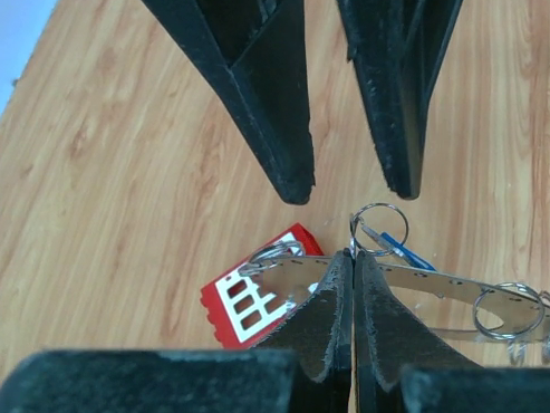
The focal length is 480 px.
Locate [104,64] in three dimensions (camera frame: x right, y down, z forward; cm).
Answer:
(-20.4, -17.4, 63.1)

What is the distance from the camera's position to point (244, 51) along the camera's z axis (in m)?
0.126

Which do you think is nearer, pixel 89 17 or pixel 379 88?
pixel 379 88

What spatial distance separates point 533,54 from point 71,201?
48.2cm

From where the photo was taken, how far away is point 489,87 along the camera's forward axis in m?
0.388

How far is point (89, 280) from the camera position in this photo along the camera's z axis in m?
0.499

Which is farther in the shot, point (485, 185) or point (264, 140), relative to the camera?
point (485, 185)

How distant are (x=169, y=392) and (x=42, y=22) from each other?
0.833 metres

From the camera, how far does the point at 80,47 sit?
2.190 feet

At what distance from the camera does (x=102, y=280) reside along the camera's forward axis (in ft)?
1.614

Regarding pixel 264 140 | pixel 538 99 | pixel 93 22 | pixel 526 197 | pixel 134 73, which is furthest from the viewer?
pixel 93 22

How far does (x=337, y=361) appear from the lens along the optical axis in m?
0.074

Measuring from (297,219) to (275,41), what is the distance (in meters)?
0.289

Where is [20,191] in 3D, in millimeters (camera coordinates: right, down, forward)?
(-282, -17, 598)

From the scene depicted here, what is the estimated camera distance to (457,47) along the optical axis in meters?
0.418

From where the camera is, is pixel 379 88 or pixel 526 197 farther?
pixel 526 197

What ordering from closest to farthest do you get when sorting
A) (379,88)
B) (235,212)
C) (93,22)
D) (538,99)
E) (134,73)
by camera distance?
(379,88), (538,99), (235,212), (134,73), (93,22)

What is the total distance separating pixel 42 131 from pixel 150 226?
231mm

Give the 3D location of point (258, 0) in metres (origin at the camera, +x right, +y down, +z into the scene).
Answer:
(-0.004, -0.057, 0.137)

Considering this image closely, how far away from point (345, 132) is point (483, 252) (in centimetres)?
16.7

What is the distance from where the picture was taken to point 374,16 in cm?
10.0

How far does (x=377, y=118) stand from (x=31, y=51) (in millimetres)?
747

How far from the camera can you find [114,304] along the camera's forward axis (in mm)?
474
